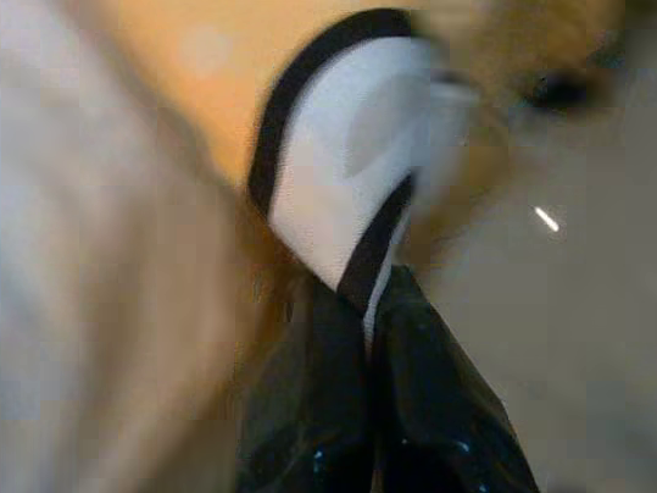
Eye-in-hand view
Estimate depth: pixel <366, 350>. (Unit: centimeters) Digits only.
7.2
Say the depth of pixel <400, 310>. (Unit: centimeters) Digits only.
7.2
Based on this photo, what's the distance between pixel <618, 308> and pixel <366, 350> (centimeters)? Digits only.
94.1
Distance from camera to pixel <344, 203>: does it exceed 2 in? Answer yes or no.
Yes
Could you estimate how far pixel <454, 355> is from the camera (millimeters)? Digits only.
70
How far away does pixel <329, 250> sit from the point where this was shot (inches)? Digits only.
2.9
